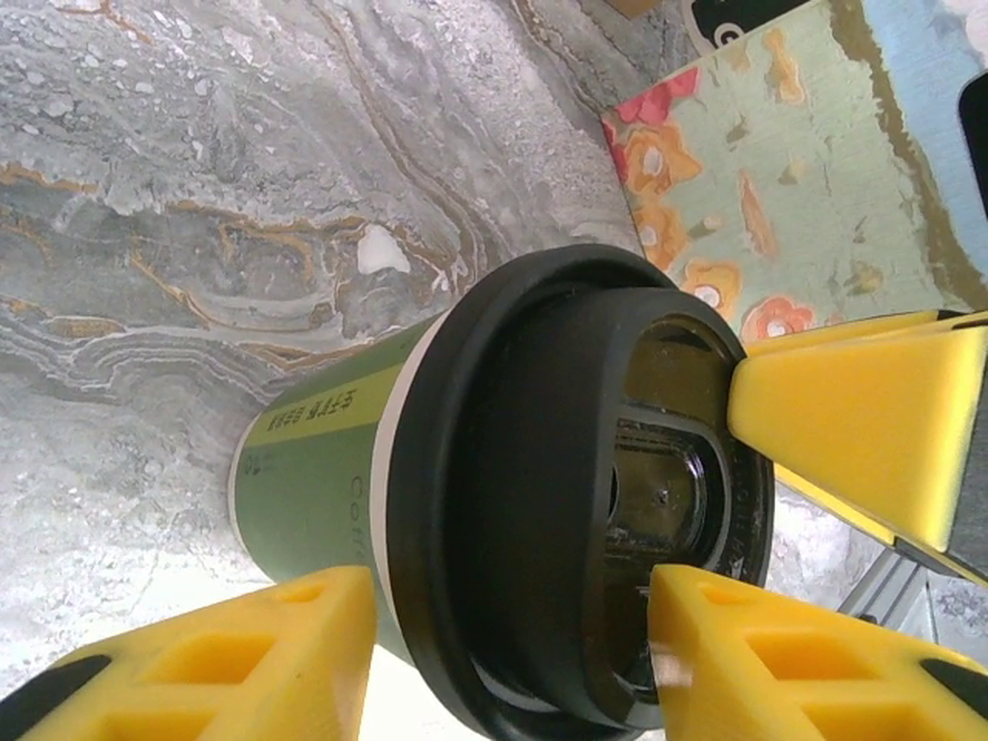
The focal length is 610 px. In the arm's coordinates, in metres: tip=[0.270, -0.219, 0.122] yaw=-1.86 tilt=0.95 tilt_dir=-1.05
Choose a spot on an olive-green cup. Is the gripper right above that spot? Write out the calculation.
Olive-green cup: pixel (317, 494)
Spot straight below the gripper: (510, 599)
Error right in the image: about -0.012 m
Error up in the image: about 0.015 m
Image right, in the arm's axes = (cos(yaw), sin(yaw)) = (cos(-1.86), sin(-1.86)) = (-0.285, -0.958)
Image up, in the arm's axes = (-sin(yaw), cos(yaw)) = (0.958, -0.285)
Move = error right * image right + error up * image up = -0.012 * (-0.285, -0.958) + 0.015 * (0.958, -0.285) = (0.018, 0.007) m
Target = tip + move = (0.270, -0.219) + (0.018, 0.007) = (0.288, -0.212) m
Distance to move = sqrt(0.018^2 + 0.007^2) = 0.019 m
Lined up (within 0.02 m)? 0.019 < 0.02, so yes
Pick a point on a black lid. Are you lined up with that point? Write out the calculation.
Black lid: pixel (525, 494)
Spot straight below the gripper: (510, 599)
Error right in the image: about -0.006 m (measured in the arm's xy plane; from this camera angle, the point appears right of the landing spot)
Error up in the image: about 0.016 m
Image right, in the arm's axes = (cos(yaw), sin(yaw)) = (cos(-1.86), sin(-1.86)) = (-0.285, -0.958)
Image up, in the arm's axes = (-sin(yaw), cos(yaw)) = (0.958, -0.285)
Move = error right * image right + error up * image up = -0.006 * (-0.285, -0.958) + 0.016 * (0.958, -0.285) = (0.017, 0.001) m
Target = tip + move = (0.270, -0.219) + (0.017, 0.001) = (0.287, -0.218) m
Distance to move = sqrt(0.017^2 + 0.001^2) = 0.017 m
Lined up (within 0.02 m)? 0.017 < 0.02, so yes
